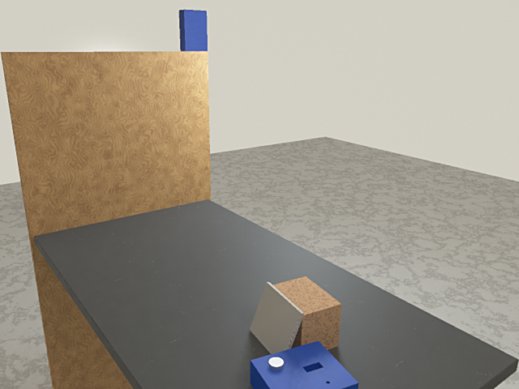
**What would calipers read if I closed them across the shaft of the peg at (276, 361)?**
roughly 0.026 meters

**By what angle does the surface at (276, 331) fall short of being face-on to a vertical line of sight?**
roughly 69 deg

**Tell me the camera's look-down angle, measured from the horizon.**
roughly 18 deg

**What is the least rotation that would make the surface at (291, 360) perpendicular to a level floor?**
roughly 90 deg

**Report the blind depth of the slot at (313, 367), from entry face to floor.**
roughly 0.014 meters

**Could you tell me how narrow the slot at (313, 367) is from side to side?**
roughly 0.016 meters

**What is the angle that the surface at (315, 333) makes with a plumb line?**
roughly 0 deg

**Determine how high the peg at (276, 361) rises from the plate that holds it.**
roughly 0.006 meters

